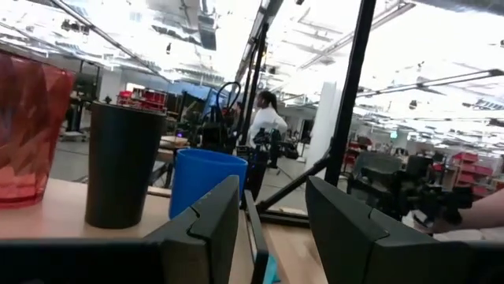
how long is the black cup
131 millimeters
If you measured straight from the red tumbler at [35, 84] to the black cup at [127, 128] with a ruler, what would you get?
107 millimeters
